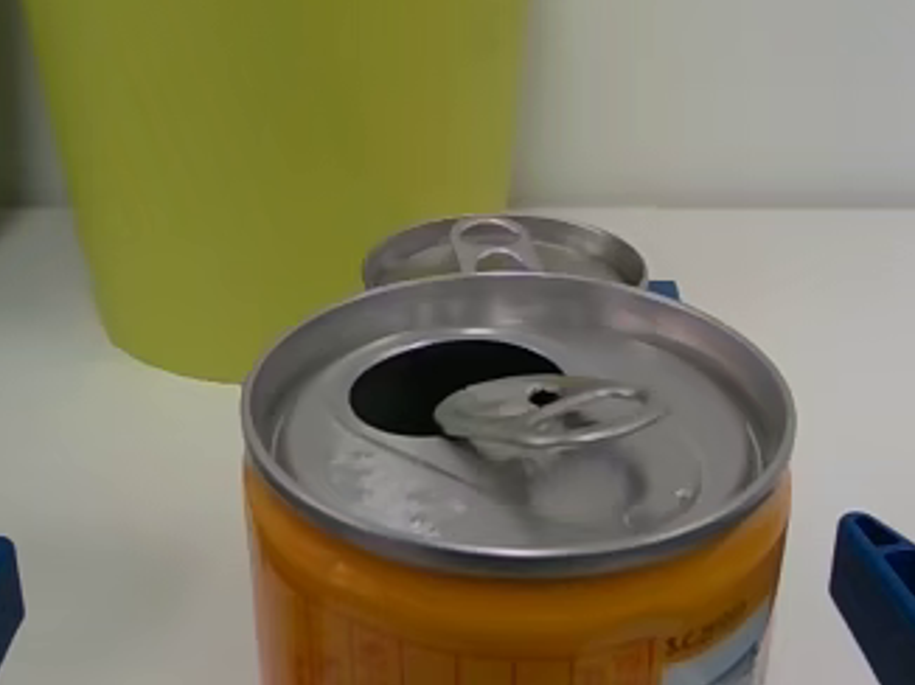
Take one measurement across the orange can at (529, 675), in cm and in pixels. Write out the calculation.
Actual span ≈ 4.6 cm
Edge pixels: (262, 675), (762, 675)
Apparent span = 762 - 262 = 500 px
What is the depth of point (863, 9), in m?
0.492
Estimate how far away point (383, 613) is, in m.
0.088
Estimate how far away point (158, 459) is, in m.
0.332
